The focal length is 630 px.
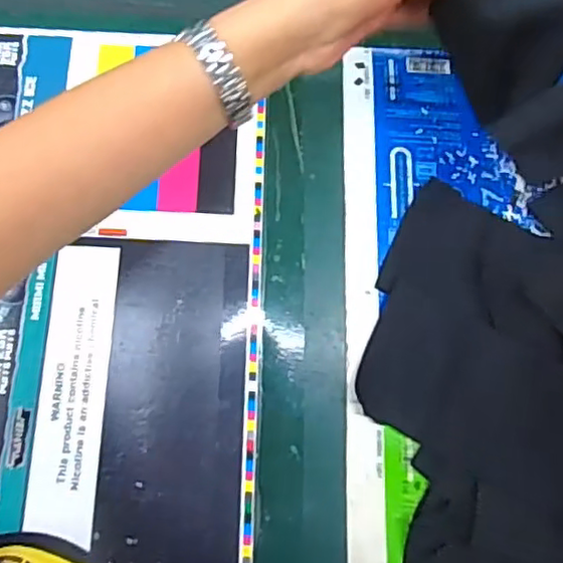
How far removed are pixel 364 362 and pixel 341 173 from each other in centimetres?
12.7

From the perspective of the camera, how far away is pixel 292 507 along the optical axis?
42.6cm

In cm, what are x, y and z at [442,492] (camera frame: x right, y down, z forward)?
(9.4, 12.0, 42.9)

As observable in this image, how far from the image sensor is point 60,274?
0.424 m

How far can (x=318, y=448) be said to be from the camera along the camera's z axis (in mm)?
431

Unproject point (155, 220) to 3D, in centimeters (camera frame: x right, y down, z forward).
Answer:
(-8.8, -4.3, 43.5)

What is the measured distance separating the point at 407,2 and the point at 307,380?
0.245m

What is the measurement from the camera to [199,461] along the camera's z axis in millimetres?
420

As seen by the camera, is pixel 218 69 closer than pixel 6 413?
Yes

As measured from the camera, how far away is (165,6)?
0.461 meters

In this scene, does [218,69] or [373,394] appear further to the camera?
[373,394]

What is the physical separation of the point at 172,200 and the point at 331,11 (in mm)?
187

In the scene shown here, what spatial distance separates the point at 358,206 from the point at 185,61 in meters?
0.192

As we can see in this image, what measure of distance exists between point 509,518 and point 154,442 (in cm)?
21.5

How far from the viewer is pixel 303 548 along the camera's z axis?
1.391 ft

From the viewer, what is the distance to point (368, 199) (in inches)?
17.76

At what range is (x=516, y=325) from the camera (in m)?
0.443

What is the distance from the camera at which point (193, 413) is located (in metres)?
0.424

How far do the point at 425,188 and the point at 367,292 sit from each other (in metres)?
0.084

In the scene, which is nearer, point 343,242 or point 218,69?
point 218,69

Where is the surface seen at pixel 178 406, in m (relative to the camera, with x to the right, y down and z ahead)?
(-0.067, 0.075, 0.424)
